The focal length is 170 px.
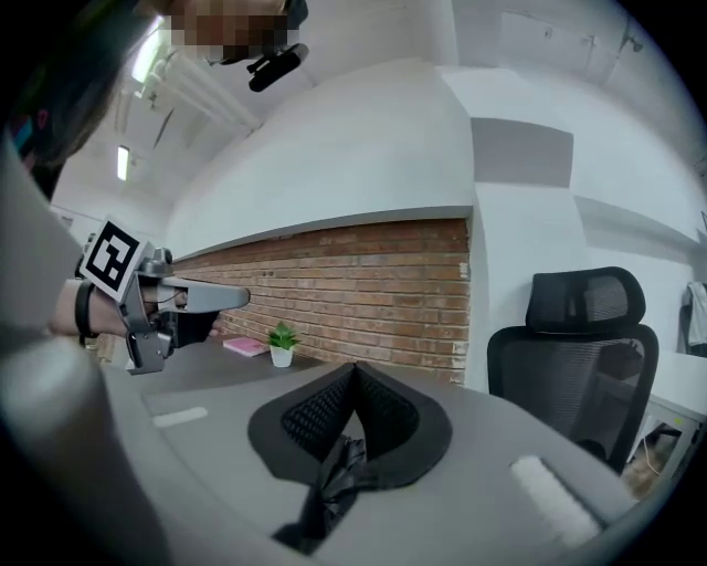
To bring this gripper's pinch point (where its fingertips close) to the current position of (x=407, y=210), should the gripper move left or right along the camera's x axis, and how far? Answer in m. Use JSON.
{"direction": "right", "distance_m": 0.192}

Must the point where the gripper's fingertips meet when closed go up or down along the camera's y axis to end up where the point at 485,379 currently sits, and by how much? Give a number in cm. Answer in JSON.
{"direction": "down", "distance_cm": 21.6}

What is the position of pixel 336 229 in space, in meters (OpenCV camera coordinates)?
(-0.102, -0.264, 0.815)

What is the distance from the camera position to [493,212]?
0.41 meters

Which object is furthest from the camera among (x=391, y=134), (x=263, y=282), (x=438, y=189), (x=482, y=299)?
(x=263, y=282)

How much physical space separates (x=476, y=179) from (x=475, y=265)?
0.29 m

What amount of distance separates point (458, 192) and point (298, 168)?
812mm

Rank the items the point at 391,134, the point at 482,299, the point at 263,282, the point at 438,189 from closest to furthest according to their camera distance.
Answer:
the point at 482,299 → the point at 438,189 → the point at 391,134 → the point at 263,282

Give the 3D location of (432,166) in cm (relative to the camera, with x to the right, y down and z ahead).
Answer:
(29.1, -44.3, 53.2)

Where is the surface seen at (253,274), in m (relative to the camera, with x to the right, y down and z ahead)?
(-0.703, -0.048, 1.030)

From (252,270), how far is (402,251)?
38.68 inches

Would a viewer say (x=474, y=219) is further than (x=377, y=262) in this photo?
No

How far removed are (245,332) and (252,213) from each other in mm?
790

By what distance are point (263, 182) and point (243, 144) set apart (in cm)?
103.7

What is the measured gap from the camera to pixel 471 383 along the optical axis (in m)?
0.45

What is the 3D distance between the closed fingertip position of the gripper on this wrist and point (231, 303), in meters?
0.15

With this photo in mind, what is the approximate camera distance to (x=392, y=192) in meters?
0.58

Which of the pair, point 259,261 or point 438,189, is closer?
point 438,189

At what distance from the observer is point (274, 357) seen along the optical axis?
2.097 ft

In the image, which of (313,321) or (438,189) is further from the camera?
(313,321)

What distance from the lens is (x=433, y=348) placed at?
58.9 cm

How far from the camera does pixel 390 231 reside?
0.71 m

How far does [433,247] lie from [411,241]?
94 millimetres

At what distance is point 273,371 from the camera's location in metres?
0.58

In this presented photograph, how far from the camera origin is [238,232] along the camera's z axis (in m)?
0.95

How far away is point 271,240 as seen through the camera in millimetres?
997

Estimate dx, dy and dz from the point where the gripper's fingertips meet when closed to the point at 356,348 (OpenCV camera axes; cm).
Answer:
(0.5, 24.3, 59.9)
